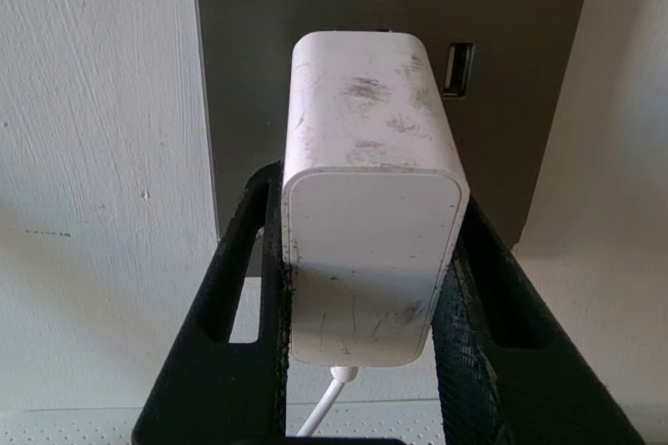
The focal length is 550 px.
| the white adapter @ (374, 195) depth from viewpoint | 9.1 cm |
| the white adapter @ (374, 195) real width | 3.1 cm |
